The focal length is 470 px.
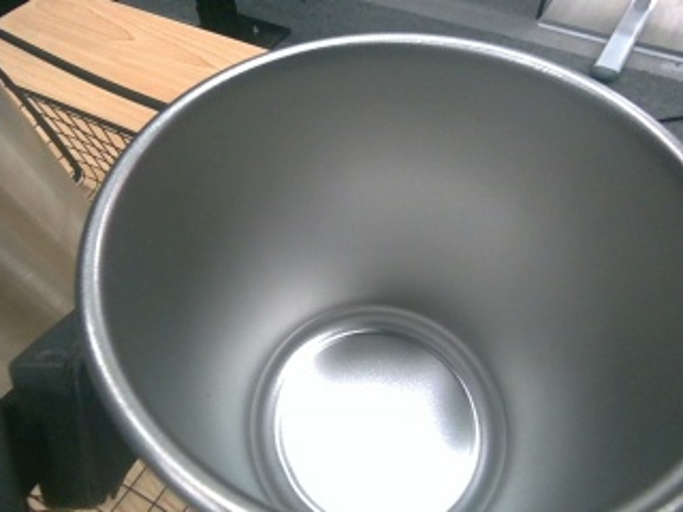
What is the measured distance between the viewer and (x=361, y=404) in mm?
127

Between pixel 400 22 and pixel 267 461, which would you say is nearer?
pixel 267 461

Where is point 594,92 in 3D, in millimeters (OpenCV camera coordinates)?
(47, -30, 85)

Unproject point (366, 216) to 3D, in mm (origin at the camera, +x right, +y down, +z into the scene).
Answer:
(6, -10, 120)

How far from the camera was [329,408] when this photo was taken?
12.6cm

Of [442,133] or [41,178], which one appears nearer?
[442,133]

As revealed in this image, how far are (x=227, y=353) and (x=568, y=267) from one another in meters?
0.077

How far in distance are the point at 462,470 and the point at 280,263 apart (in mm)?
68

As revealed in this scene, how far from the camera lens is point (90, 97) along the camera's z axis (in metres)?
0.363

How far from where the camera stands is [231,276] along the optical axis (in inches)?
4.13

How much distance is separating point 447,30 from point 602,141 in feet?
5.207

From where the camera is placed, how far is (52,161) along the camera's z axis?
0.516 ft

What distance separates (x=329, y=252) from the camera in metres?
0.126

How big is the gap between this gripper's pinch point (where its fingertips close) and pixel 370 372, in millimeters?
34

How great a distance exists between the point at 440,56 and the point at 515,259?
0.049 m

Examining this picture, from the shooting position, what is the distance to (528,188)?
9.9 cm

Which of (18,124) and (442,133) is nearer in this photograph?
(442,133)

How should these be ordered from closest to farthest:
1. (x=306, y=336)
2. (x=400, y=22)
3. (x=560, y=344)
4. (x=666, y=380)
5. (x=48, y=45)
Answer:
(x=666, y=380), (x=560, y=344), (x=306, y=336), (x=48, y=45), (x=400, y=22)

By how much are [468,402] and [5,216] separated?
14.4 centimetres

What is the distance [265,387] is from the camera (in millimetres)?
125

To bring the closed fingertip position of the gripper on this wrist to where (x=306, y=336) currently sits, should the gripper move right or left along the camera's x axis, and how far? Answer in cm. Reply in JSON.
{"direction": "left", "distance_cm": 2.0}

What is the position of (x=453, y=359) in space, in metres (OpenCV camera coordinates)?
(0.032, 0.030, 0.133)

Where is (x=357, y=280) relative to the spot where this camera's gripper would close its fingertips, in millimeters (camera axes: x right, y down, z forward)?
(-5, 1, 22)

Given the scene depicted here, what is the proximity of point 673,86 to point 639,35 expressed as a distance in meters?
0.220

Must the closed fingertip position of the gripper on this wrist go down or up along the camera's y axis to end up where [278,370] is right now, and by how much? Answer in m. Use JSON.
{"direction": "down", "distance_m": 0.026}

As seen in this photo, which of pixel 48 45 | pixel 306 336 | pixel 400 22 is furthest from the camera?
pixel 400 22

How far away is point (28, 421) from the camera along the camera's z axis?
2.59 inches
